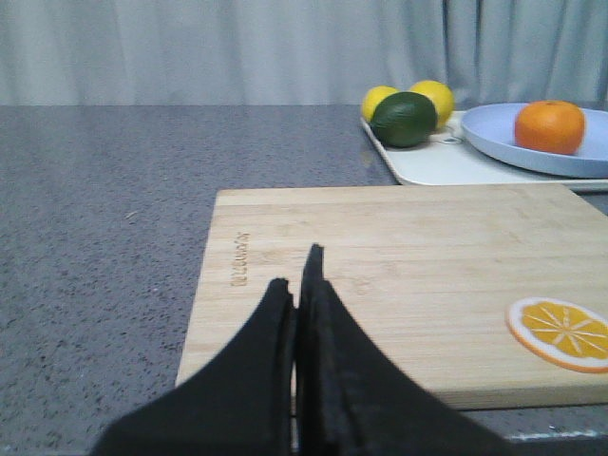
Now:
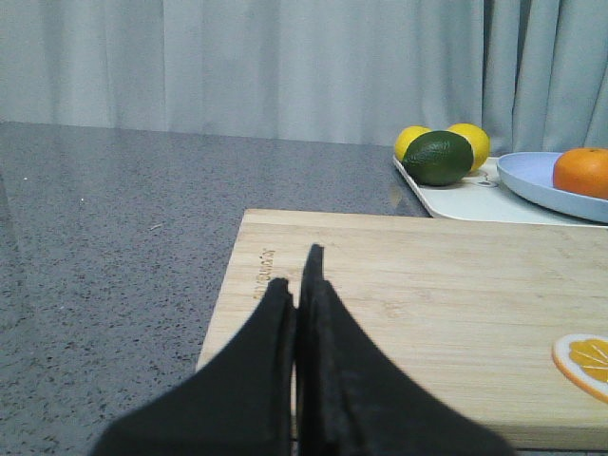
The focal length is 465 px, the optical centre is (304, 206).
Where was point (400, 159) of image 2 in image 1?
[368, 121]
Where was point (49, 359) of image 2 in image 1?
[43, 358]
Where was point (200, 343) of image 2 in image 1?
[184, 331]
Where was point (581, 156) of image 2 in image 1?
[539, 110]
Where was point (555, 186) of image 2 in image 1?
[515, 142]
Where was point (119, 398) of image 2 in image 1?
[112, 391]
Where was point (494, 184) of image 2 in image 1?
[459, 141]
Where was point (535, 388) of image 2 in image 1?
[488, 351]
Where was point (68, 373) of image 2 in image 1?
[63, 371]
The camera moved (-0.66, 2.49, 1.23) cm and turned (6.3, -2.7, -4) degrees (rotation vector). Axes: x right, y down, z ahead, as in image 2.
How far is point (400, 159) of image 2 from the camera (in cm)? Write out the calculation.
Same point in image 1: (368, 121)
Lens distortion: small
Corrected for the turn = (368, 121) rotated by (-6.3, 2.7, 4) degrees = (393, 178)
Shift in y = 178 - 159 = 19 px
Pixels from centre = 178 - 206 = -28 px
Depth = (focal length · move down - pixels from centre · move ahead) / shift = (465 · 2.49 - (-28) · 1.23) / 19 = (1157.85 - (-34.44)) / 19 = 1192.29 / 19 = 62.8 cm
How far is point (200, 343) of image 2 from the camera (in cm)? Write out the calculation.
Same point in image 1: (184, 331)
Lens distortion: small
Corrected for the turn = (184, 331) rotated by (-6.3, 2.7, 4) degrees = (193, 378)
Shift in y = 378 - 343 = 35 px
Pixels from centre = 378 - 206 = 172 px
Depth = (focal length · move down - pixels from centre · move ahead) / shift = (465 · 2.49 - 172 · 1.23) / 35 = (1157.85 - 211.56) / 35 = 946.29 / 35 = 27.0 cm
